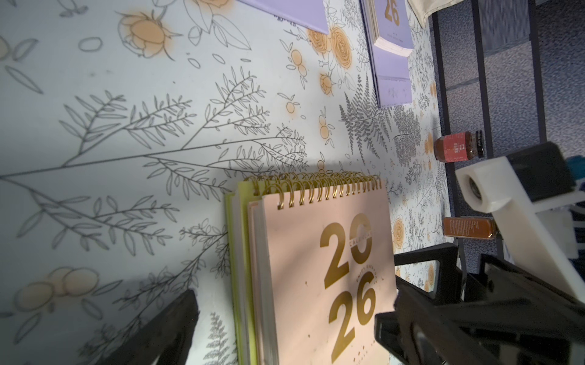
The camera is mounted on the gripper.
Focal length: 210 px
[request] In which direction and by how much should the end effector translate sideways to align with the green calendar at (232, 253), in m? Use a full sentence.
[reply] I need to move sideways to line up with the green calendar at (232, 253), and the move is 0.035 m left.
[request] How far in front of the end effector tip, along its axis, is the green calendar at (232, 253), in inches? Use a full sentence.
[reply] Projected onto the approach axis, the distance from the fingertips to the green calendar at (232, 253) comes to 0.9 in.
